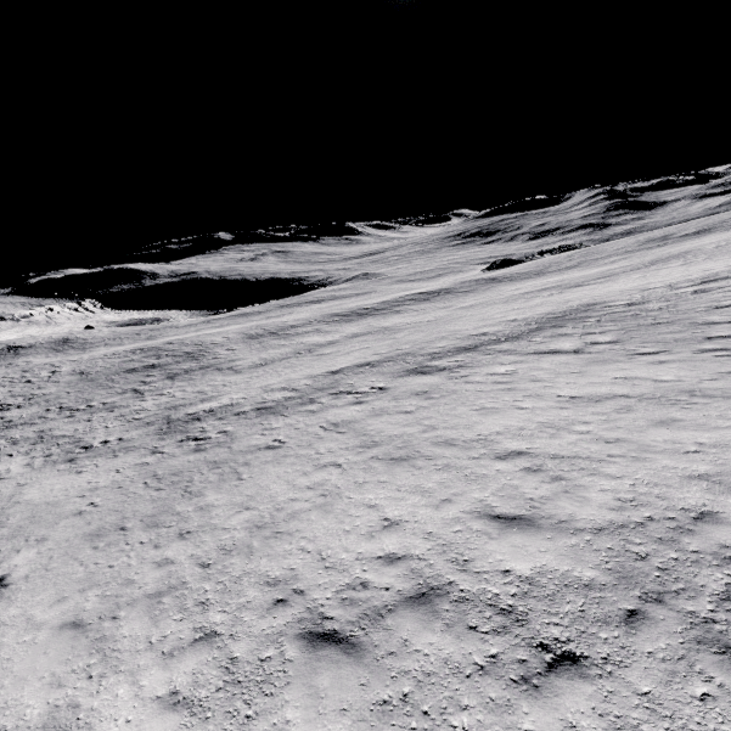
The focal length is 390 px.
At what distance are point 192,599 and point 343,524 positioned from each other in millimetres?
3405

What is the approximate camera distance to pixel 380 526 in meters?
8.79

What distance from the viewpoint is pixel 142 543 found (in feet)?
35.1

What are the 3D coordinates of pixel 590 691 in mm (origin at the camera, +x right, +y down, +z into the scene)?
(2763, 4004, 4717)

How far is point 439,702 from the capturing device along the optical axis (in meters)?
4.98

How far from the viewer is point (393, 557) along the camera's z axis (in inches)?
304

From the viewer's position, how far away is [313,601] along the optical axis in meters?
7.16

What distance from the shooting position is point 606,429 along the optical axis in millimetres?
10484

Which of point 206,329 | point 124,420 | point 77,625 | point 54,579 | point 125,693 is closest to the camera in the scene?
point 125,693

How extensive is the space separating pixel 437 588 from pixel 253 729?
3298 mm

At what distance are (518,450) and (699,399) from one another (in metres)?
5.50

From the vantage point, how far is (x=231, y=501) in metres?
11.7

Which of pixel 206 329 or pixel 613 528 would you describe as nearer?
pixel 613 528

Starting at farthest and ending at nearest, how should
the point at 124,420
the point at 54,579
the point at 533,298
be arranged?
the point at 533,298 > the point at 124,420 > the point at 54,579

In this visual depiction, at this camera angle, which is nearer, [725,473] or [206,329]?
[725,473]

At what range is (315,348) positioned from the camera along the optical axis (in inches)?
1441

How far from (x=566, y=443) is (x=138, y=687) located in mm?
10350

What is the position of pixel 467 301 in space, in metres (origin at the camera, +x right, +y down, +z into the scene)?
(12.21, -7.66, 46.34)

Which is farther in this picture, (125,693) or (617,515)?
(617,515)

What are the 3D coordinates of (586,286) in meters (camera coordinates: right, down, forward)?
(19.33, -6.88, 33.73)

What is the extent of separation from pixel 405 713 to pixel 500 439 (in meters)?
7.59

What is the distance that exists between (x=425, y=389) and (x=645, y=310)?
45.8 feet

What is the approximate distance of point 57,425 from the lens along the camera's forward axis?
2803cm
